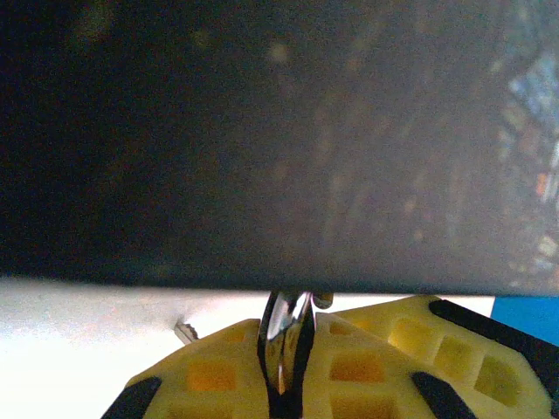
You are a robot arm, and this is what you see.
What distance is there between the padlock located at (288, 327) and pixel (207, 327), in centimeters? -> approx 9.2 centimeters
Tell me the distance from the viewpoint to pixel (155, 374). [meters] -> The camera is 0.064 meters from pixel (155, 374).
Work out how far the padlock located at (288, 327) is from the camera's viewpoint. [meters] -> Close to 0.074 meters.
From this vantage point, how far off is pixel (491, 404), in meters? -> 0.083 meters from the camera.
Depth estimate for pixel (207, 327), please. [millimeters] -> Pixel (207, 327) sits about 154 millimeters away.
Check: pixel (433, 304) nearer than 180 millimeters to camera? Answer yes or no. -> Yes
